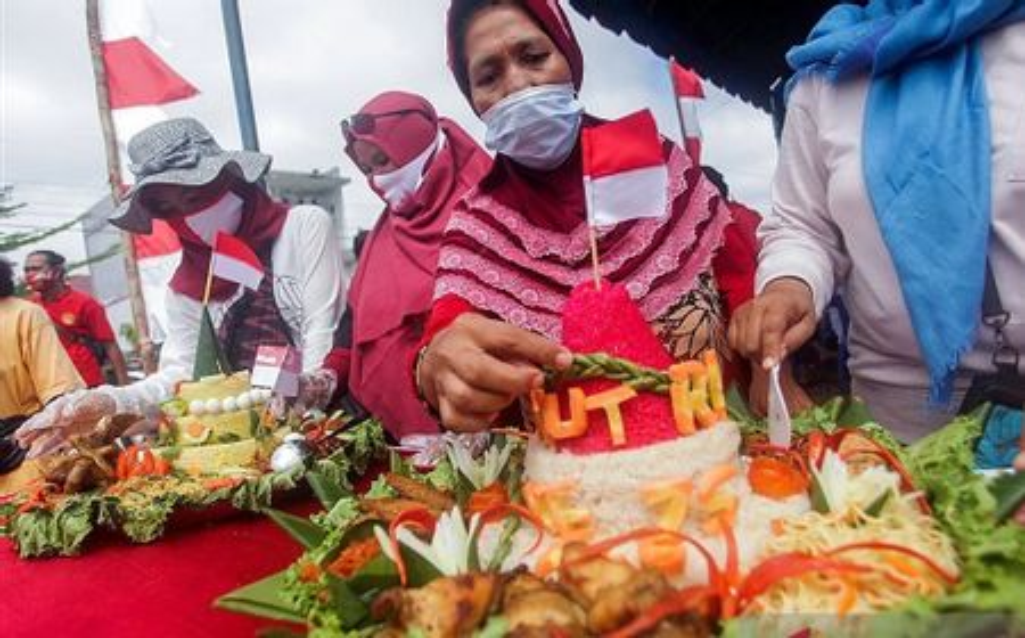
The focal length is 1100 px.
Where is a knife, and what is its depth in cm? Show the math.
Location: (777, 413)
Endpoints: (773, 365), (782, 447)
Span in the image = √((782 - 773)² + (447 - 365)²) = 82 px
True span ≈ 9.6 cm
Distance = focal length · true span / span in the image = 1100 · 9.6 / 82 = 128.8 cm
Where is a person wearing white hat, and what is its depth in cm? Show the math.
Location: (233, 308)
Endpoints: (30, 456), (269, 158)
Span in the image = √((269 - 30)² + (456 - 158)²) = 382 px
True span ≈ 78.6 cm
Distance = focal length · true span / span in the image = 1100 · 78.6 / 382 = 226.3 cm
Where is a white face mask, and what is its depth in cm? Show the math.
Location: (536, 126)
Endpoints: (486, 140), (581, 112)
Span in the image = √((581 - 486)² + (140 - 112)²) = 99 px
True span ≈ 14.2 cm
Distance = focal length · true span / span in the image = 1100 · 14.2 / 99 = 157.8 cm
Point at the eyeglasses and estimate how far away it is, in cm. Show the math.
Location: (372, 121)
Endpoints: (342, 128), (427, 112)
Span in the image = √((427 - 342)² + (128 - 112)²) = 86 px
True span ≈ 18.9 cm
Distance = focal length · true span / span in the image = 1100 · 18.9 / 86 = 241.7 cm
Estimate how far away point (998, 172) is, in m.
1.32
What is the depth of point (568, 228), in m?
1.63
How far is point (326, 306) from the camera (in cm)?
225.9
